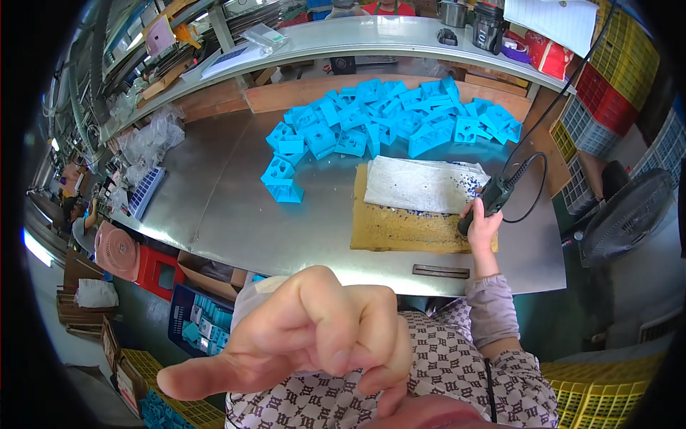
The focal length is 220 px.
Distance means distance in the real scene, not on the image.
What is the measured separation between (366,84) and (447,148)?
1.166ft

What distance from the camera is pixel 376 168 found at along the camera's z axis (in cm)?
59.2

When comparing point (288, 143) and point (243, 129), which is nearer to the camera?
point (288, 143)

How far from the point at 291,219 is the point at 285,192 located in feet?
0.275

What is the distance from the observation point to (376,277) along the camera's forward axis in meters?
0.489

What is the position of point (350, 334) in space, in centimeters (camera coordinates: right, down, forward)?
(-0.4, 4.1, 6.4)

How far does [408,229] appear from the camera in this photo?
530 mm

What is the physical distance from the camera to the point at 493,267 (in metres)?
0.363

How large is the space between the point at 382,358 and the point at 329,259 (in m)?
0.465

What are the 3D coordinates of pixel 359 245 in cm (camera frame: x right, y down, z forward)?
(-0.5, 8.7, 51.9)

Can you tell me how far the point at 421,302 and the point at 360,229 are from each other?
2.793 ft

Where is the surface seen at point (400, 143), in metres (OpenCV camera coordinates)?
(0.132, -0.218, 0.708)

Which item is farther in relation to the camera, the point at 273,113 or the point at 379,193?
the point at 273,113

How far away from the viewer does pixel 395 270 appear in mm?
496

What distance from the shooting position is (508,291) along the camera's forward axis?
0.339 metres

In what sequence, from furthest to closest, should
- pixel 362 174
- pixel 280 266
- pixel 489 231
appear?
pixel 362 174, pixel 280 266, pixel 489 231

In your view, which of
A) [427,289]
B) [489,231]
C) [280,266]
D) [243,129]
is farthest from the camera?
[243,129]

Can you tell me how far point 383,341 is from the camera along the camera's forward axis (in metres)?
0.076

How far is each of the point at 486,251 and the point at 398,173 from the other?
312 millimetres

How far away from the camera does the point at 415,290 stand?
46.4 centimetres

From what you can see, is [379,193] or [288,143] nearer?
[379,193]

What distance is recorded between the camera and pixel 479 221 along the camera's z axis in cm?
35.7

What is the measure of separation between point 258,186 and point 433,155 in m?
0.592
